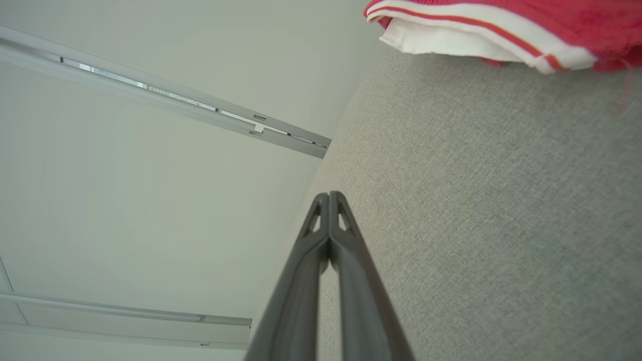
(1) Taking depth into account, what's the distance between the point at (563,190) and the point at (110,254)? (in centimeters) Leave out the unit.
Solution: 106.0
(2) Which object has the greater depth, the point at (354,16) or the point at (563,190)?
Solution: point at (354,16)
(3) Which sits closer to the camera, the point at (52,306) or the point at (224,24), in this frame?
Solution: point at (224,24)
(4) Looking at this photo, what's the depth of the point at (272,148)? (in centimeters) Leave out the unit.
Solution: 72.8
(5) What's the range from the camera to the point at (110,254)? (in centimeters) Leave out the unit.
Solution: 77.0
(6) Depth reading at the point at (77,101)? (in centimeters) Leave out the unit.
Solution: 56.0
